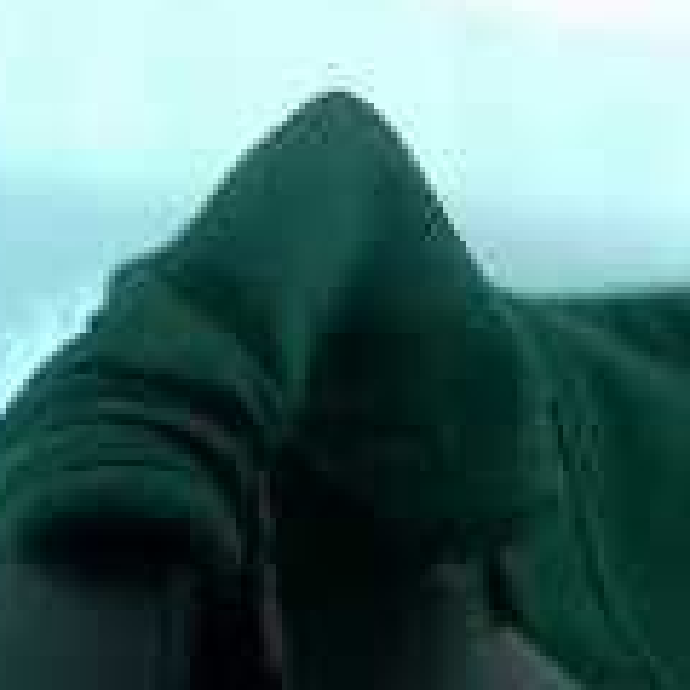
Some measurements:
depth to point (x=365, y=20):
66.5 centimeters
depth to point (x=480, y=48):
67.9 centimeters
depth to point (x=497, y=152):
66.5 centimeters
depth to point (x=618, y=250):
66.4 centimeters
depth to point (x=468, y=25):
67.8 centimeters
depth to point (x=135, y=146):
61.0 centimeters
